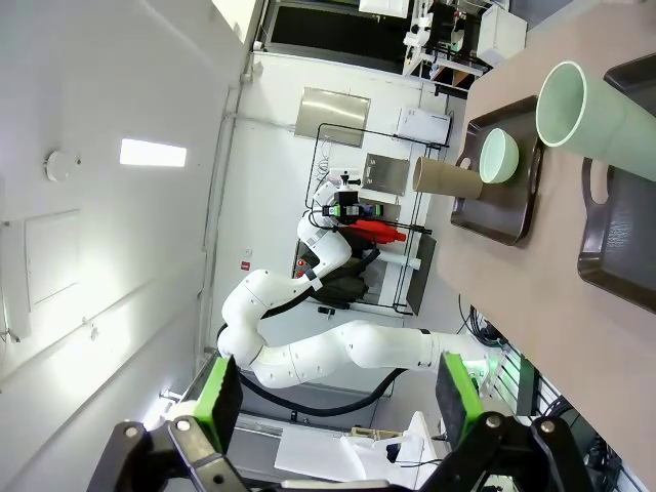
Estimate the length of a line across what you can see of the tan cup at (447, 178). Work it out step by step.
Physical size ≈ 6.7 cm
Endpoints: (445, 194), (450, 165)
Size in the image = √((450 − 445)² + (194 − 165)²) = 29 px
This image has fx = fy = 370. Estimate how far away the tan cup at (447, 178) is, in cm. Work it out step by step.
Distance = focal length × physical size ÷ size in the image = 370 × 6.7 ÷ 29 = 85.5 cm
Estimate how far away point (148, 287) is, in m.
2.864
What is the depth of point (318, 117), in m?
4.549
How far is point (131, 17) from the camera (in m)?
1.659
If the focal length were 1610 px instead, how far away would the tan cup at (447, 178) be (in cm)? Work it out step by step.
Distance = focal length × physical size ÷ size in the image = 1610 × 6.7 ÷ 29 = 372.0 cm
